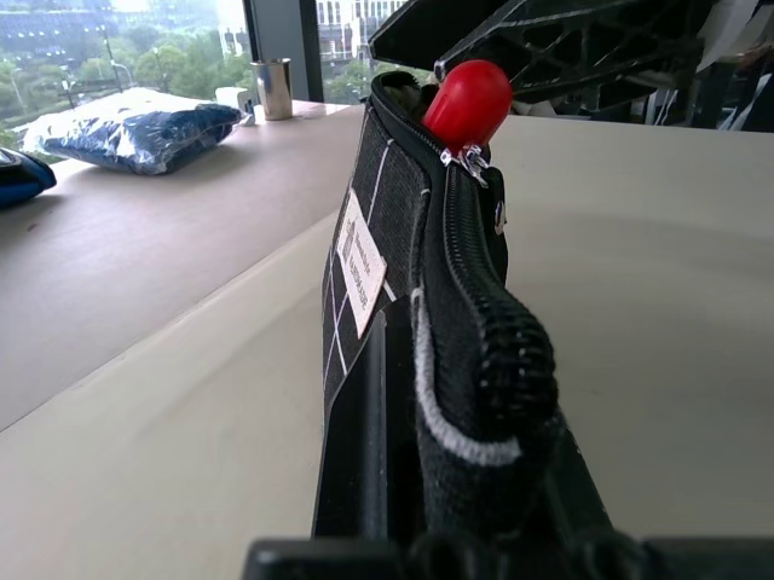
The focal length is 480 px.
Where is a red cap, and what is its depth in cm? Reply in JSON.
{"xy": [472, 103], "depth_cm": 9.2}
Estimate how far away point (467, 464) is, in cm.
5.6
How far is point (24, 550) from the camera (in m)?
0.140
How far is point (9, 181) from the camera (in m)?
0.326
